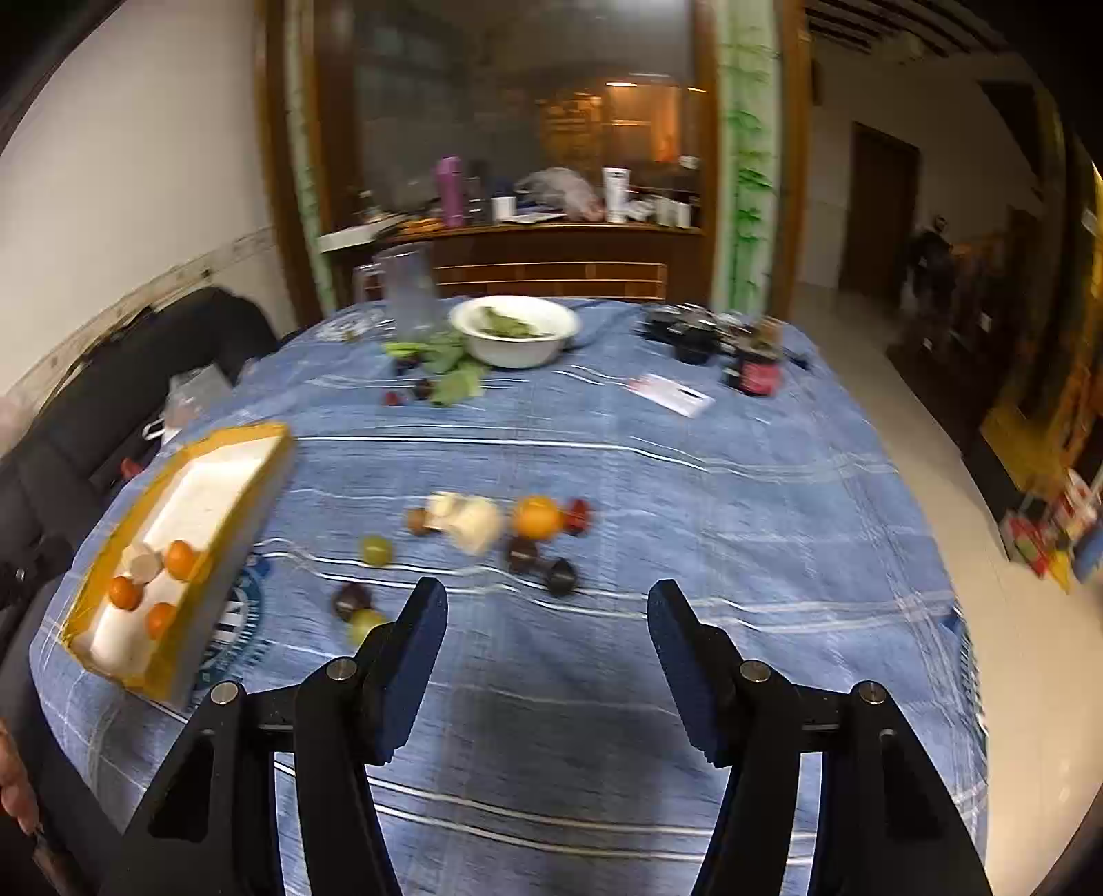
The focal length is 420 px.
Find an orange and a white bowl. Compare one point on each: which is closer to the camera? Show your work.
Orange: pixel (538, 517), depth ≈ 28.9 cm
White bowl: pixel (549, 318), depth ≈ 52.3 cm
Compare the depths: 28.9 < 52.3
Answer: orange
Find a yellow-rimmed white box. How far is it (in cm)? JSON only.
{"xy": [216, 489], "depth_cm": 36.0}
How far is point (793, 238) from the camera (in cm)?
90.4
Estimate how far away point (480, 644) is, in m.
0.24
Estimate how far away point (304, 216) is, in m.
1.24
